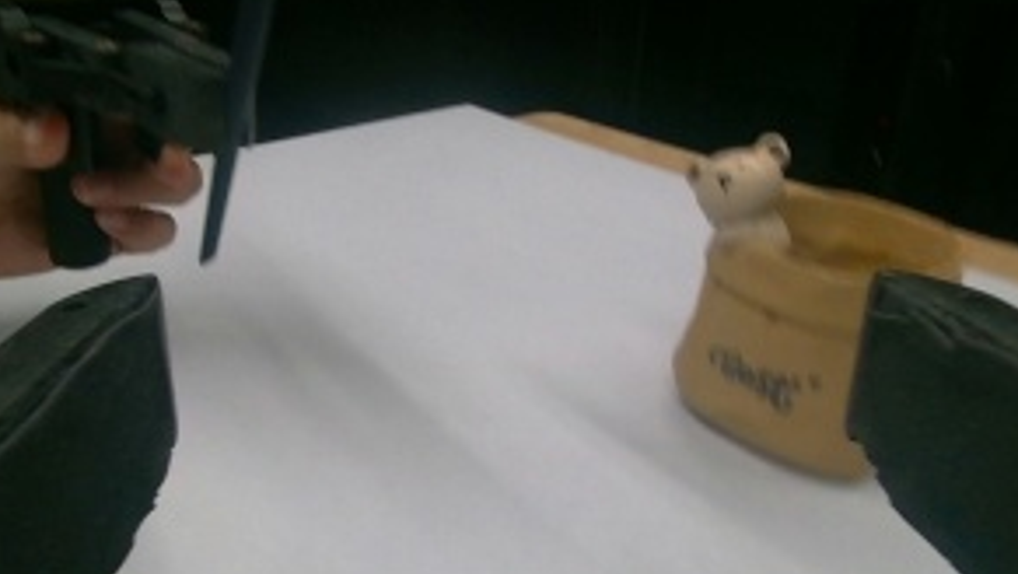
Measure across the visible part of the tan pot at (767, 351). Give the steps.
True size: about 9.9 cm
Opposite edges: (750, 442), (864, 198)
Size in the image = sqrt((864 - 750)^2 + (442 - 198)^2) = 269 px
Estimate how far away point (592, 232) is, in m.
0.46
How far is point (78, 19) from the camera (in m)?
0.26
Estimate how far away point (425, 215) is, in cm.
48.6
